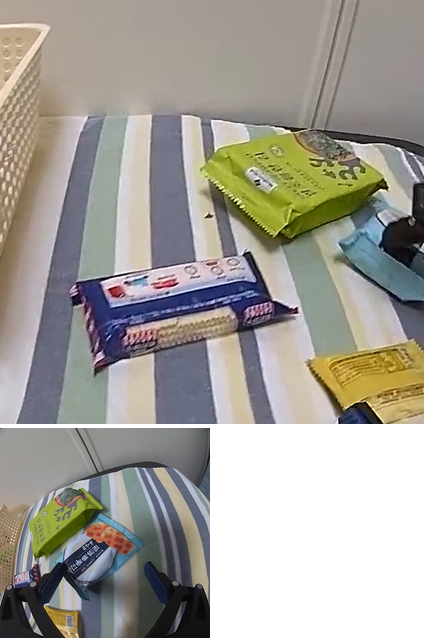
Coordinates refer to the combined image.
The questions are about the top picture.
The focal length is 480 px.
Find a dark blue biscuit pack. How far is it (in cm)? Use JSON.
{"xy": [181, 305], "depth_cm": 25.2}
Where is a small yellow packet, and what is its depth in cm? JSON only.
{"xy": [382, 376], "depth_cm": 23.5}
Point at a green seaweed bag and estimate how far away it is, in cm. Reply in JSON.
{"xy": [292, 181], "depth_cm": 32.8}
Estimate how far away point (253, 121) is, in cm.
47.9
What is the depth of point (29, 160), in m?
0.365
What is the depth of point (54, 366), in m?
0.239
